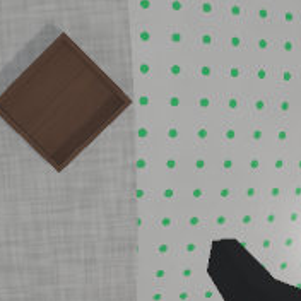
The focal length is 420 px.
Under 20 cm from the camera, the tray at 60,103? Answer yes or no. no
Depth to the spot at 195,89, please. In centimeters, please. It's about 39.6 cm away.
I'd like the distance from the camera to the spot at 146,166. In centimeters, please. The spot at 146,166 sits about 40.3 cm away.
